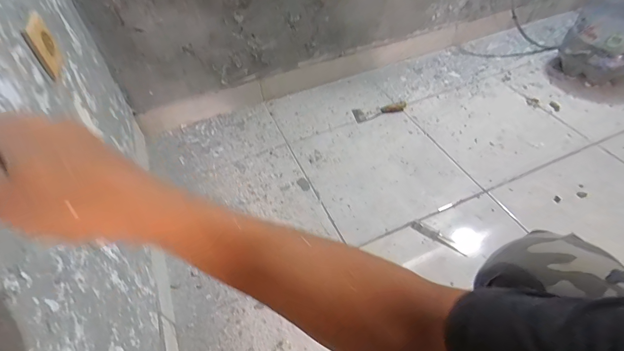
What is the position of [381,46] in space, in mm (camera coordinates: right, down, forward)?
(251, -466, 1202)

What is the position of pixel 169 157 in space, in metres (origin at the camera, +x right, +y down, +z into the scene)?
(-0.429, -0.055, 1.000)

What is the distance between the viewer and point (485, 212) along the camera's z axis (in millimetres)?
835

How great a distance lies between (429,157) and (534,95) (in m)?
0.466

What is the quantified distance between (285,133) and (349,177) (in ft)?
0.853

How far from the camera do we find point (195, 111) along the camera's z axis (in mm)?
1085

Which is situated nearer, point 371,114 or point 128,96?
point 128,96

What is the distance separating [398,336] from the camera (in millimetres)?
258

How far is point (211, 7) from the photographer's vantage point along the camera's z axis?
887mm

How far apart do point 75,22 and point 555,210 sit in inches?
46.56

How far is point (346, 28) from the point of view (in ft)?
3.598

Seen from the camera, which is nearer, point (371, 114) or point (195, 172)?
point (195, 172)

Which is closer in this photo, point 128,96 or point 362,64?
point 128,96

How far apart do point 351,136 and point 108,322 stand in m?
0.778

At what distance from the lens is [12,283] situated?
287 millimetres

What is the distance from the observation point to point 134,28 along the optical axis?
848mm

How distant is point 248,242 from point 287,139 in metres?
0.824

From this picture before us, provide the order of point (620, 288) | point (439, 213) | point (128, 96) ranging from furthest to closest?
point (128, 96) → point (439, 213) → point (620, 288)

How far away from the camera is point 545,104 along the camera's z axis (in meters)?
1.064

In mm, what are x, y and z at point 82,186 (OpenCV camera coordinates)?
(-131, 6, 190)

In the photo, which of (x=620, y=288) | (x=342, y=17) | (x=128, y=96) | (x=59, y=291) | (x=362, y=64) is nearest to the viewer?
(x=620, y=288)

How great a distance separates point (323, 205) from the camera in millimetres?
875

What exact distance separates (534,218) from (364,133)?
1.638 ft
